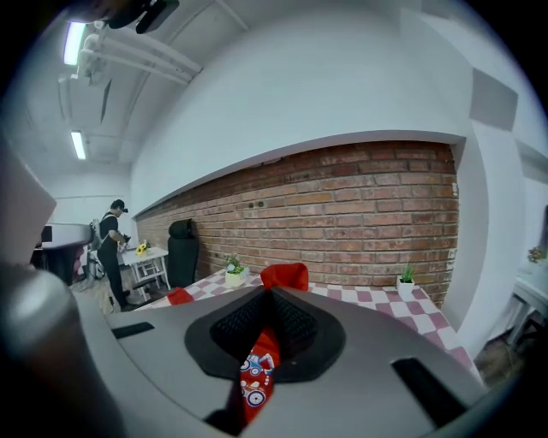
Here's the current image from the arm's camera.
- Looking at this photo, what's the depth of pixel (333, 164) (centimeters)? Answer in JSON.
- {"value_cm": 54.6}
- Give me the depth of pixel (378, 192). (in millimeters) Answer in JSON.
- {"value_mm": 466}
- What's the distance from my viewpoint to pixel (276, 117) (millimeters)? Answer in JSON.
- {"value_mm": 508}
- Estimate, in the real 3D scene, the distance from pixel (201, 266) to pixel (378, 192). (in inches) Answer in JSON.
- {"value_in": 55.8}
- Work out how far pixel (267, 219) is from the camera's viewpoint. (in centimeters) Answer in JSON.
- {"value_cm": 74.1}
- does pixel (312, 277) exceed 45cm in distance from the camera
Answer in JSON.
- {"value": true}
